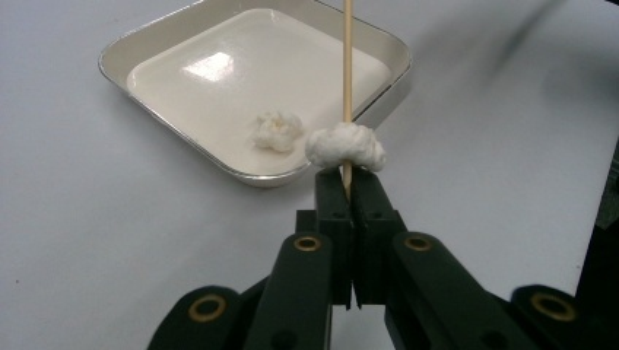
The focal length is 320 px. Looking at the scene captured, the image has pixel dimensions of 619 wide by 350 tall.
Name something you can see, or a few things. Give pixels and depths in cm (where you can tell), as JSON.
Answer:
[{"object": "thin wooden skewer", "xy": [348, 59]}, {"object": "shallow square metal tray", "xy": [256, 175], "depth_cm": 14.1}]

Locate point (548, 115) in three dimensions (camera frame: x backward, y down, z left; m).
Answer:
(-0.205, -0.039, -0.155)

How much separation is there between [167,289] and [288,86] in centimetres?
13.5

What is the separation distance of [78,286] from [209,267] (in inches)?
2.04

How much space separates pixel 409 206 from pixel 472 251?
0.114ft

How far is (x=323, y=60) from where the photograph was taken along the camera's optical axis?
8.68 inches

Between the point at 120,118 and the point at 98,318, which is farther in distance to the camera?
the point at 120,118

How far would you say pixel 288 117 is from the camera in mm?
171

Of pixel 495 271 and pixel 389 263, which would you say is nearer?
pixel 389 263

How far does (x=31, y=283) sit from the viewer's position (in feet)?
0.42

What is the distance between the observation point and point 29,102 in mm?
183

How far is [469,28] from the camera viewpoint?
264 millimetres

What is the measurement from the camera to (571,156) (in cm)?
18.4

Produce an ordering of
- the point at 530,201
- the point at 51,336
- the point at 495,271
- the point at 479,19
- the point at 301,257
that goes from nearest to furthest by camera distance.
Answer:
1. the point at 301,257
2. the point at 51,336
3. the point at 495,271
4. the point at 530,201
5. the point at 479,19

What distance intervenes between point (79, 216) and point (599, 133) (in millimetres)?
296

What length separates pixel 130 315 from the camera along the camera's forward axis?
0.12 metres

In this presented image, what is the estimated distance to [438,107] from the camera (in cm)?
20.3

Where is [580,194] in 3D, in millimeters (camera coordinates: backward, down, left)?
(-169, 10, -145)
